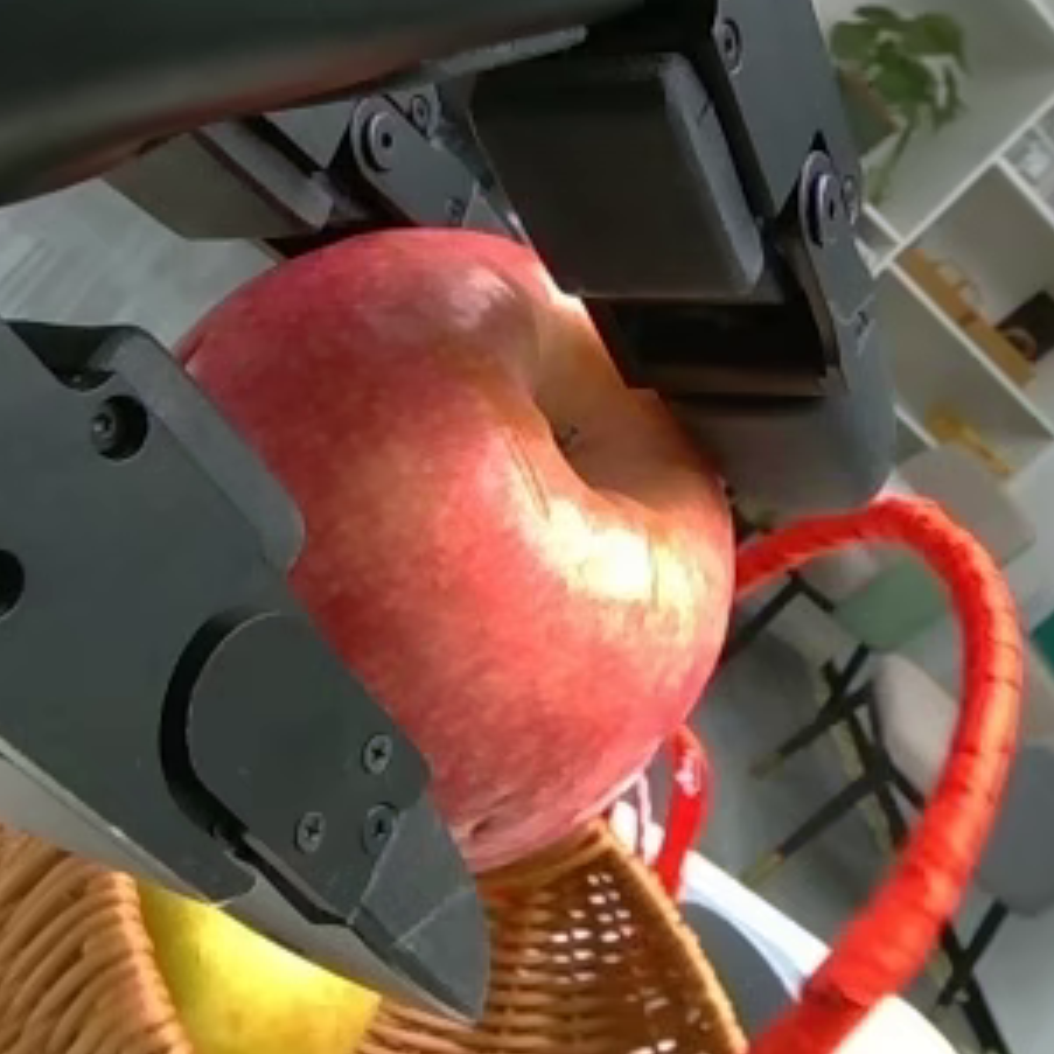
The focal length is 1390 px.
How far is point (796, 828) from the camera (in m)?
2.88
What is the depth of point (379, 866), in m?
0.11
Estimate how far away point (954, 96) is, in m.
3.86
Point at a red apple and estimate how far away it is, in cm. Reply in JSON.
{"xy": [516, 555], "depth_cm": 13.6}
